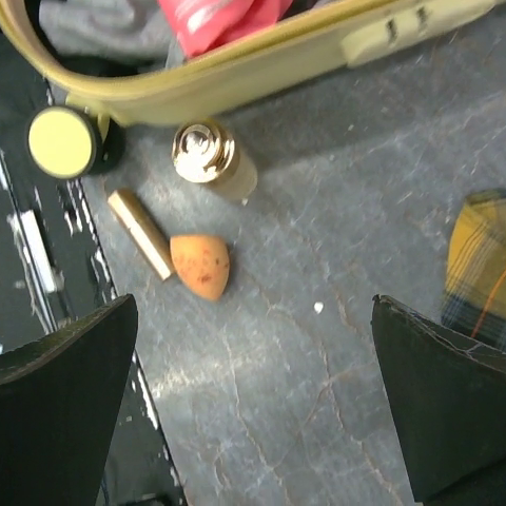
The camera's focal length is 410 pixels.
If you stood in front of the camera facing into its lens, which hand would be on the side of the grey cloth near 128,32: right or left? Right.
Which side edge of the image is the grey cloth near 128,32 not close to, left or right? Right.
